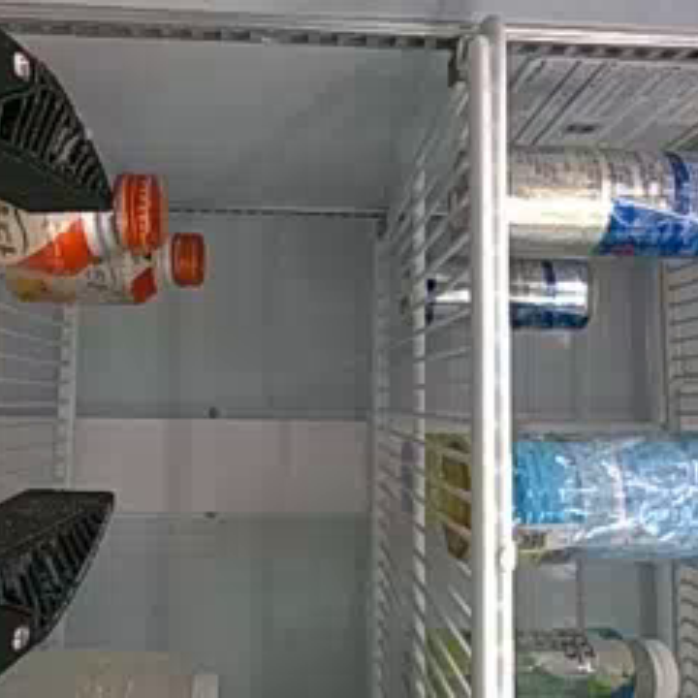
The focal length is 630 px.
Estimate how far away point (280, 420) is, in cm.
58.2
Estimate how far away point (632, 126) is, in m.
0.395
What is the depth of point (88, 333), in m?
0.581
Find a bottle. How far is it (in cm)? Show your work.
Position in the image: (655, 495)
Opposite edges: (686, 433), (689, 555)
Span in the image = √((689 − 686)² + (555 − 433)²) = 122 px
Physical span ≈ 5.8 cm
Distance = focal length × physical span ÷ span in the image = 630 × 5.8 ÷ 122 = 30.0 cm
